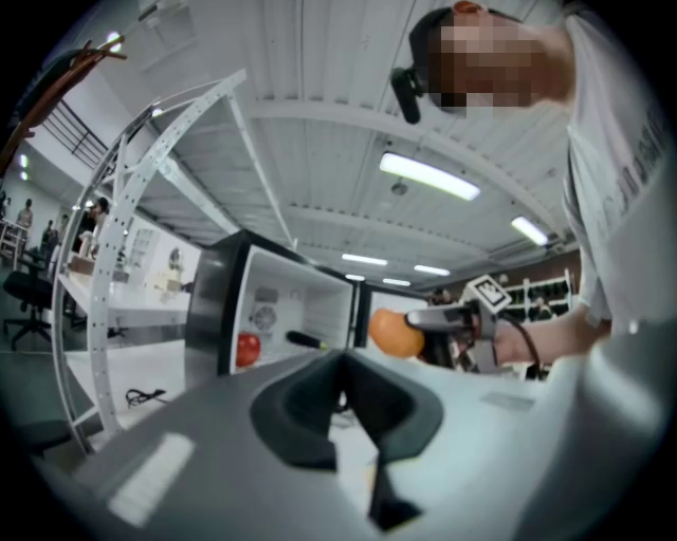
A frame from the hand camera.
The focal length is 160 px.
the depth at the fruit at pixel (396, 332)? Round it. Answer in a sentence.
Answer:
The depth at the fruit at pixel (396, 332) is 20 cm.
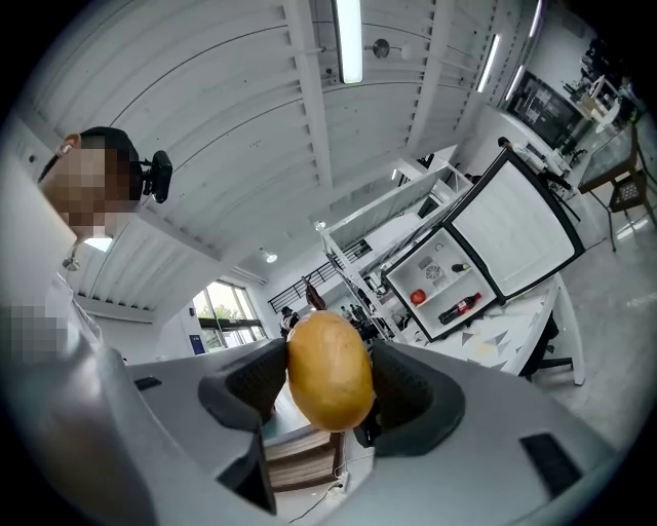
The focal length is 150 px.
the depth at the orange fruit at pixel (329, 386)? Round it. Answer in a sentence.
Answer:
The depth at the orange fruit at pixel (329, 386) is 9 cm.
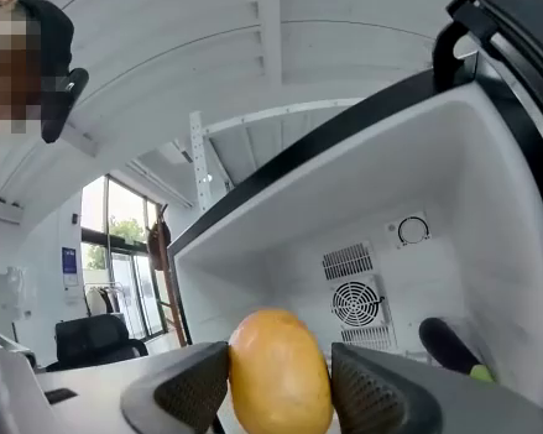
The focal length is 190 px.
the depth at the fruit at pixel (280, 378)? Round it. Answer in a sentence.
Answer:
The depth at the fruit at pixel (280, 378) is 7 cm.
